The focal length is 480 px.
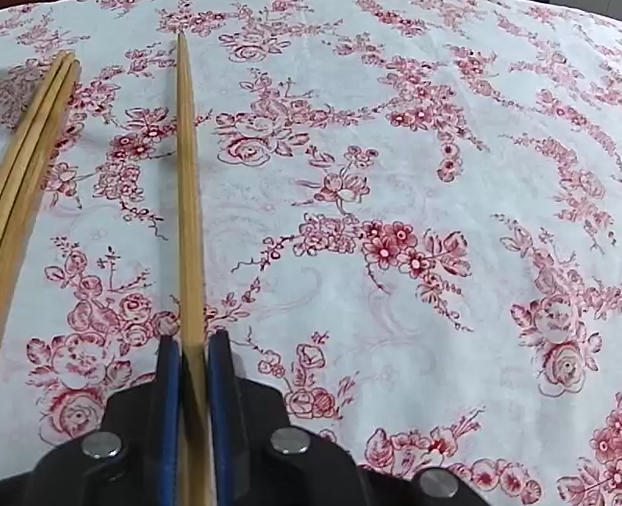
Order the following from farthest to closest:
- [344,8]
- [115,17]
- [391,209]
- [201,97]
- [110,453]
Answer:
[344,8], [115,17], [201,97], [391,209], [110,453]

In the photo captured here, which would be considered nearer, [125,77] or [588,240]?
[588,240]

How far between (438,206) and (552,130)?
0.344 ft

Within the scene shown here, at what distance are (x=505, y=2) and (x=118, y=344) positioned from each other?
39.5cm

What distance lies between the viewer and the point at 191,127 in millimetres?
184

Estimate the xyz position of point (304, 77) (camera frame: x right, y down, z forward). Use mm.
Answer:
(-1, -84, 223)

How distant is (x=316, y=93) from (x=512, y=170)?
96mm

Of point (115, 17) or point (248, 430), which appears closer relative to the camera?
point (248, 430)

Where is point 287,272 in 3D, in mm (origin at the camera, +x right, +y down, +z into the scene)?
(-7, 6, 151)

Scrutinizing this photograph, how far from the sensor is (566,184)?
20.0 centimetres

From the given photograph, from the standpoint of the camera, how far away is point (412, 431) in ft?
0.407

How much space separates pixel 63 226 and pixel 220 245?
56 mm

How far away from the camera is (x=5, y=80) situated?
20.3cm

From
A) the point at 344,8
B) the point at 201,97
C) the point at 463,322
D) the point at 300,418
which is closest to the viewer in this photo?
the point at 300,418

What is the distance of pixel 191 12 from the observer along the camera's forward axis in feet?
0.846

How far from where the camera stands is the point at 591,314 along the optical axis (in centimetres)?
15.6

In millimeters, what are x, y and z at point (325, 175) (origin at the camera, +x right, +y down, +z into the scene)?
(6, -29, 182)

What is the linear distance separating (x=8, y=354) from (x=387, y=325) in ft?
0.373

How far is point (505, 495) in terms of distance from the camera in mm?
115

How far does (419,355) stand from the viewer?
0.139 metres

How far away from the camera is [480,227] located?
0.573 ft

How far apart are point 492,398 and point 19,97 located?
23.6cm

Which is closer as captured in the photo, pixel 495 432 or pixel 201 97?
pixel 495 432
